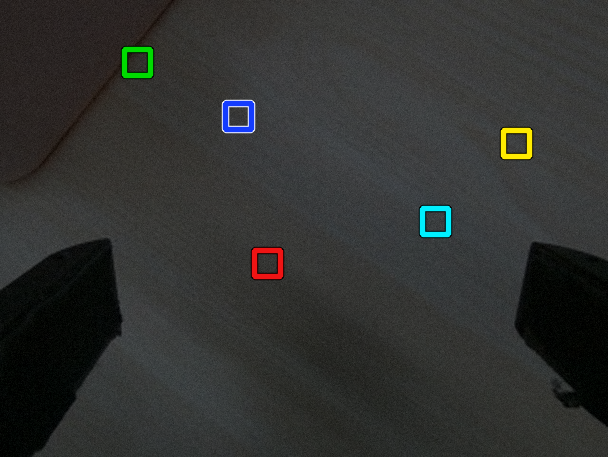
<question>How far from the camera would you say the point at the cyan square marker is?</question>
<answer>about 16.4 centimeters</answer>
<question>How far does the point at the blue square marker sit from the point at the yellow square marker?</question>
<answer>about 11.4 centimeters</answer>
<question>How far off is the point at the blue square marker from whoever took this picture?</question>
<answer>about 17.2 centimeters</answer>
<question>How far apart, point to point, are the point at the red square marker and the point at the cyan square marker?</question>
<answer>about 6.8 centimeters</answer>
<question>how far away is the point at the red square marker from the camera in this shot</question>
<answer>about 15.8 centimeters</answer>
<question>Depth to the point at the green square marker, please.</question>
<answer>about 17.6 centimeters</answer>
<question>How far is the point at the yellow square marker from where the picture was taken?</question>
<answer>about 17.2 centimeters</answer>
